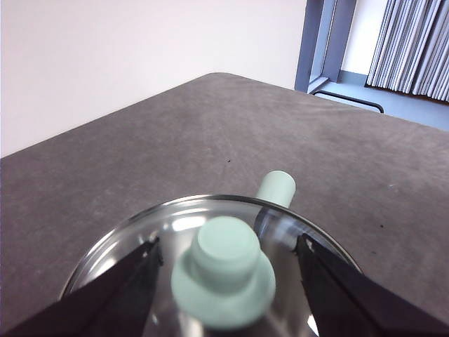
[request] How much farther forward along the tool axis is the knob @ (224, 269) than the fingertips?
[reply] ~0.4 inches
